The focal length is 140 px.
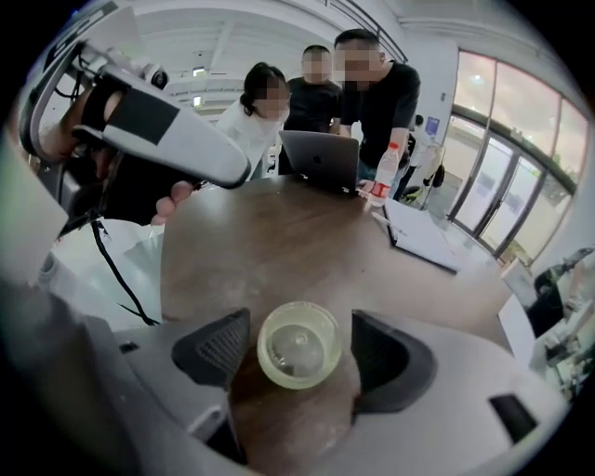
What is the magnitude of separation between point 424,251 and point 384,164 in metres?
0.311

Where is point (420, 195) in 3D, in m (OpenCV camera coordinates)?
(2.737, -0.969, 2.453)

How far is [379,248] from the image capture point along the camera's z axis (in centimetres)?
30.0

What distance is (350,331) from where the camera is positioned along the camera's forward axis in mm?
164

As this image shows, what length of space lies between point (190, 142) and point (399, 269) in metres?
0.354

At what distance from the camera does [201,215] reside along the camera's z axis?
355 mm

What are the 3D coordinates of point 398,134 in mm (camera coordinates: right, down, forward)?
(446, -465, 454)

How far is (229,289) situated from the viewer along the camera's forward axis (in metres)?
0.200

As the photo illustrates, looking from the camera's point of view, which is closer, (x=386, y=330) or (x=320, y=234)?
(x=386, y=330)

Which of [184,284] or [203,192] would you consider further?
[203,192]

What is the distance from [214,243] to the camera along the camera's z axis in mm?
276

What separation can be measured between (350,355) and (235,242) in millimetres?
282

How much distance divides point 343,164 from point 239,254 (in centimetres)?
42.4

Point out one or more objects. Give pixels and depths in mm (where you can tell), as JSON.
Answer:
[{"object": "translucent cup", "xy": [298, 346]}, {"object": "bench", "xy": [278, 243], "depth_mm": 292}]

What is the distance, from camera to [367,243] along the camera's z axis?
0.312 meters

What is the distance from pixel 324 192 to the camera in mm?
527

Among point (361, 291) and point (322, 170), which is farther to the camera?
point (322, 170)

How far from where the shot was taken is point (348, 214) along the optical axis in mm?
411
